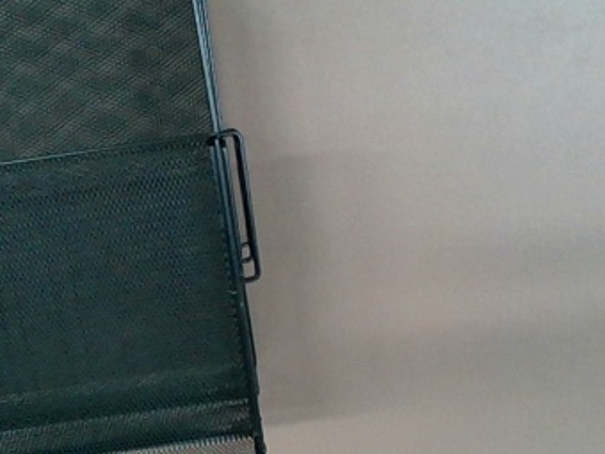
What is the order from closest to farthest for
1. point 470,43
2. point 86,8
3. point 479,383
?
1. point 86,8
2. point 470,43
3. point 479,383

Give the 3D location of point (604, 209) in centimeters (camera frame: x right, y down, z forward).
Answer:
(23.8, -1.3, 56.7)

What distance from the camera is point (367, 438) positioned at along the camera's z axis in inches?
22.77

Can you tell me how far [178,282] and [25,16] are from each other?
0.752 ft

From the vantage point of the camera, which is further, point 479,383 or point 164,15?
point 479,383

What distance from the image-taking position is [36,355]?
1.751 ft

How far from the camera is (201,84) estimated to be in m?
0.520

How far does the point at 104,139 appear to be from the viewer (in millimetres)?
519

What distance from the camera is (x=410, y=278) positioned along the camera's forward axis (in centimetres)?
56.0

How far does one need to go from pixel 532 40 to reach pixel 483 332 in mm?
231

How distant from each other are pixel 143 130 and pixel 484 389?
1.143 ft

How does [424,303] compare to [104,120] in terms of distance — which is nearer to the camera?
[104,120]

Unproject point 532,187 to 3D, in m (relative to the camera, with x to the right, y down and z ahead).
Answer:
(0.180, -0.030, 0.559)

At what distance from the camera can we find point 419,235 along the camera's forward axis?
0.556 metres

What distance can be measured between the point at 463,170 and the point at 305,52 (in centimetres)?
15.3

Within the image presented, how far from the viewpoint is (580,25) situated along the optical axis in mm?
544

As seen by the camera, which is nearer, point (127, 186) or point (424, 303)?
point (127, 186)

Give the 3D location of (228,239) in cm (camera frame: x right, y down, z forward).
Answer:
(-4.5, 0.8, 41.0)

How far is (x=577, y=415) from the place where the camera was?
1.945 feet

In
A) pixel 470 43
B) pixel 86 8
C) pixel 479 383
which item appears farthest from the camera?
pixel 479 383

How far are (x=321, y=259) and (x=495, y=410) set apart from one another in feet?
0.650

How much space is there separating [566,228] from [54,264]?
407 mm

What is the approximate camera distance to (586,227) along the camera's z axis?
56.8 cm
